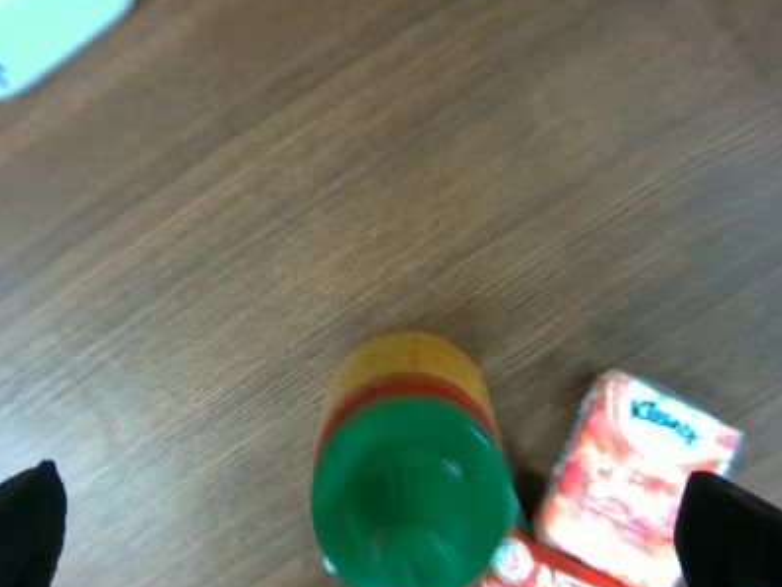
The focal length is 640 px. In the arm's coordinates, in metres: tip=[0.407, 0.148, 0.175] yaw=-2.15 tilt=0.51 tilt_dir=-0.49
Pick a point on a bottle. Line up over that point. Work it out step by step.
Bottle: at (412, 495)
Going straight down, the gripper lands at: (377, 459)
Gap right in the image ≈ 0.007 m
Gap up in the image ≈ -0.006 m
Image right, in the arm's axes = (cos(yaw), sin(yaw)) = (cos(-2.15), sin(-2.15)) = (-0.547, -0.837)
Image up, in the arm's axes = (-sin(yaw), cos(yaw)) = (0.837, -0.547)
Move = gap right × image right + gap up × image up = 0.007 × (-0.547, -0.837) + (-0.006) × (0.837, -0.547) = (-0.009, -0.003) m
Goal = tip + move = (0.407, 0.148) + (-0.009, -0.003) = (0.398, 0.145) m
Length of the move = √((-0.009)² + (-0.003)²) = 0.009 m
Already lined up (within 0.02 m)? 0.009 < 0.02, so yes
